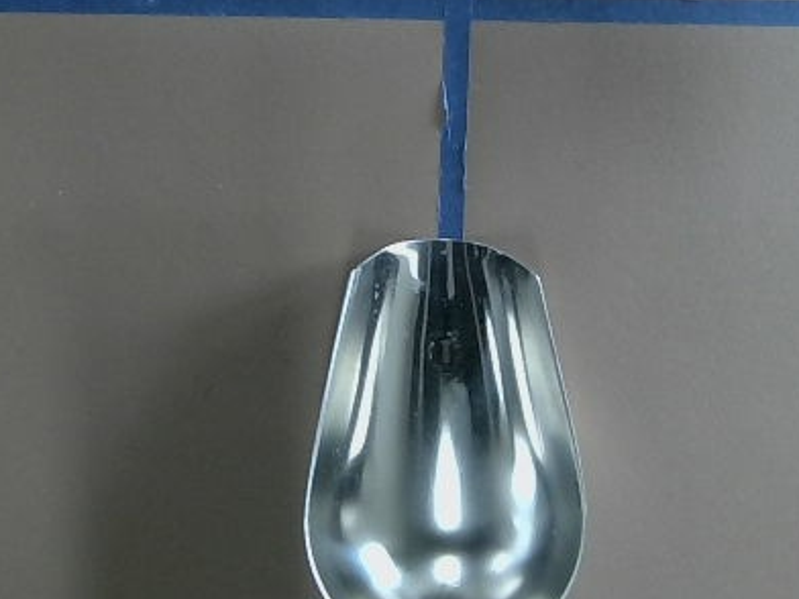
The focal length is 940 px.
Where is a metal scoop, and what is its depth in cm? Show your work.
Pixel: (445, 489)
Edges: (310, 474), (584, 514)
Size in pixels = √((584 - 310)² + (514 - 474)²) = 277 px
Real size ≈ 9.7 cm
Distance = focal length × real size / size in pixels = 940 × 9.7 / 277 = 32.9 cm
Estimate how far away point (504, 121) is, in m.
0.361
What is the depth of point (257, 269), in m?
0.364
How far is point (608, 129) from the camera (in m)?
0.360
